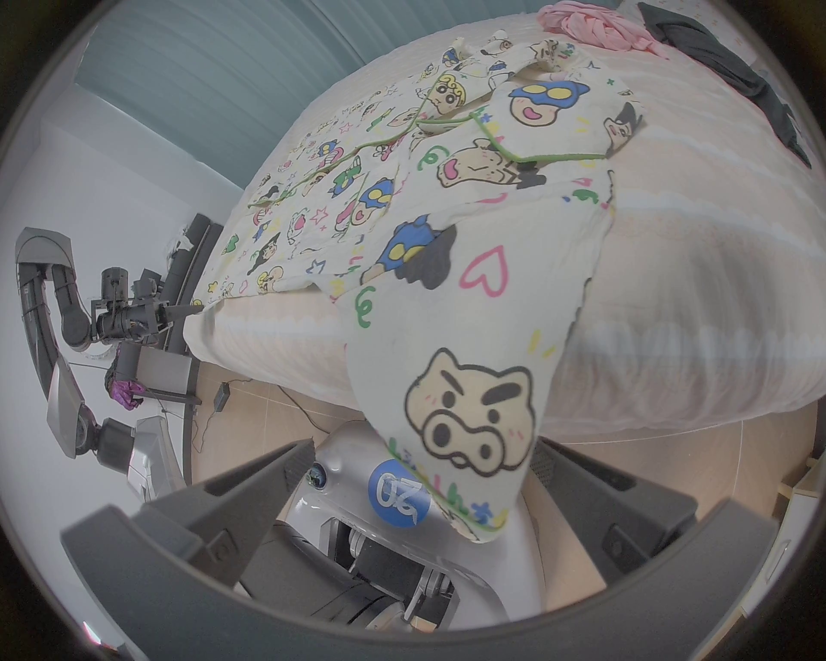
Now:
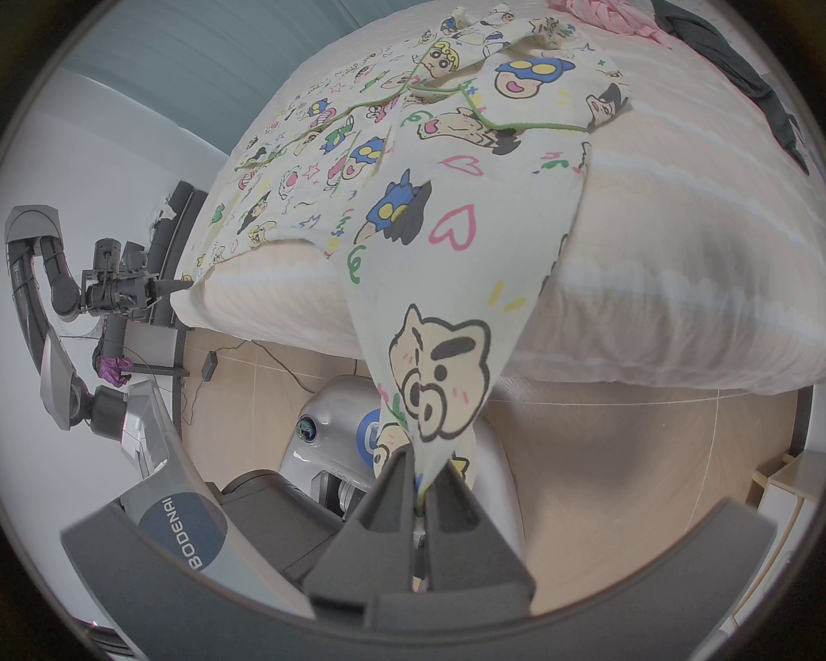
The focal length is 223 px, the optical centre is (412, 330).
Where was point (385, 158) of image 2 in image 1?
[394, 200]
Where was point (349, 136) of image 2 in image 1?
[357, 179]
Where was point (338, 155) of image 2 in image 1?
[347, 200]
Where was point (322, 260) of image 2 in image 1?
[328, 311]
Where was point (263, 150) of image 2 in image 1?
[276, 189]
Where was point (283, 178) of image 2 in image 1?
[291, 221]
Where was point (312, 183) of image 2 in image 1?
[320, 229]
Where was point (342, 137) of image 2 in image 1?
[351, 180]
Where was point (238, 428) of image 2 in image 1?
[247, 459]
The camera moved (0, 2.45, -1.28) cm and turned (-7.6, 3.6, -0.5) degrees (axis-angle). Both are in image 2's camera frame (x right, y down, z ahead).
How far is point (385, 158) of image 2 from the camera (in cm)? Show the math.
Match in image 1: (394, 200)
Lens distortion: too large to triangulate
Depth by eye ≈ 14.3 cm
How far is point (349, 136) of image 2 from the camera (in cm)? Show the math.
Match in image 1: (357, 179)
Lens distortion: too large to triangulate
Depth by eye ≈ 17.2 cm
